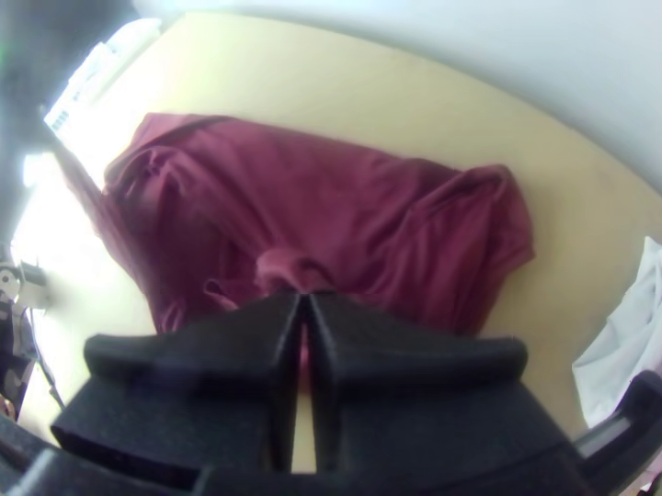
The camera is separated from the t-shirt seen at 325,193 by 32.4 cm.
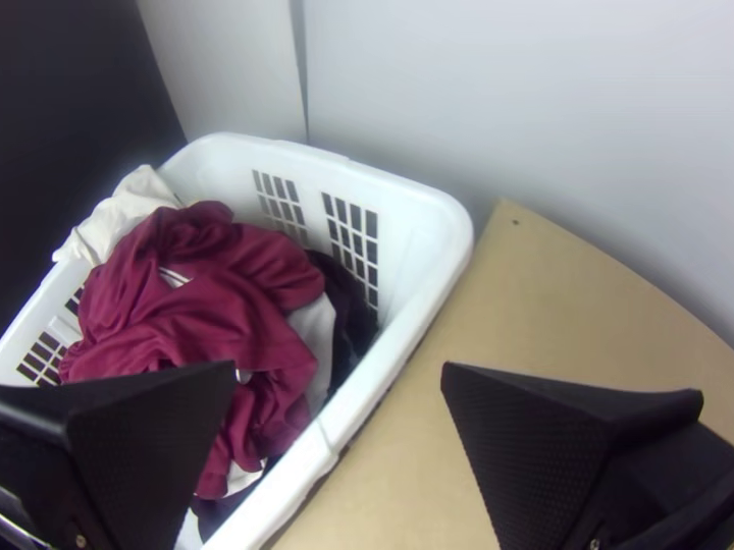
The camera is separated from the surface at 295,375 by 29.3 cm.
